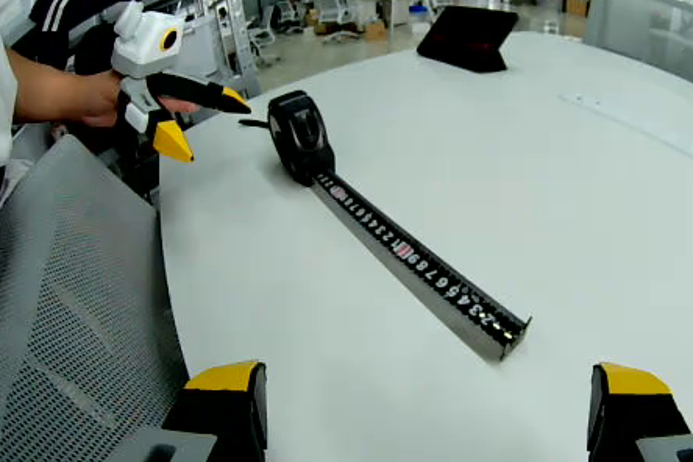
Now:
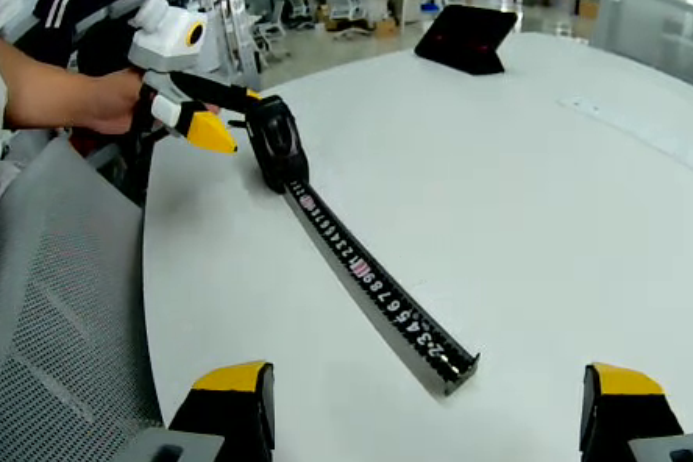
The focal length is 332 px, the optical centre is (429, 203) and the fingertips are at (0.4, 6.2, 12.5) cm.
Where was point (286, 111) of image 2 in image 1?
[312, 105]
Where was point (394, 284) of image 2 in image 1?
[440, 263]
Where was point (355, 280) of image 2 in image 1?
[399, 261]
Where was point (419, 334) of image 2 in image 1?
[470, 306]
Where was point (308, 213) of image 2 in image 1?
[340, 202]
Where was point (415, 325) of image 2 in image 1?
[466, 298]
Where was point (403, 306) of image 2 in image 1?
[451, 282]
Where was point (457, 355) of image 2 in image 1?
[508, 322]
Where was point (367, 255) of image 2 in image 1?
[409, 237]
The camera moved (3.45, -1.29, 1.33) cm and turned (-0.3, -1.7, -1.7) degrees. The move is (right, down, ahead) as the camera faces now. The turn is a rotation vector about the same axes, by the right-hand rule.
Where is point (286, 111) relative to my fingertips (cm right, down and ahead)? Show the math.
Same point in image 1: (312, 105)
Lens distortion: too large to triangulate
Depth ≈ 28.5 cm
Right of the camera ≈ -13.5 cm
Down from the camera ≈ -8.8 cm
Offset = (right, down, depth) − fingertips = (-13.5, -8.8, 28.5) − (0.4, 6.2, 12.5) = (-13.9, -15.0, 16.0) cm
Would the fingertips close on that exact spot? no
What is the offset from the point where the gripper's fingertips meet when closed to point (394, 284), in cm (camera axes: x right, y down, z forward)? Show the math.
Same point in image 1: (440, 263)
Lens distortion: small
With the camera's turn undone = (440, 263) rotated by (0.3, 1.7, 1.7) degrees = (448, 262)
Shift in x = 448 − 394 = 54 px
Pixels from centre = 448 − 429 = 19 px
Depth = (focal length × move right − pixels from centre × move ahead) / shift = (332 × 3.45 − 19 × 1.33) / 54 = (1145.4 − 25.27) / 54 = 1120.13 / 54 = 20.7 cm
Right of the camera ≈ -2.2 cm
Down from the camera ≈ 5.2 cm
Offset = (right, down, depth) − fingertips = (-2.2, 5.2, 20.7) − (0.4, 6.2, 12.5) = (-2.6, -1.0, 8.2) cm
Would the fingertips close on that exact spot? no
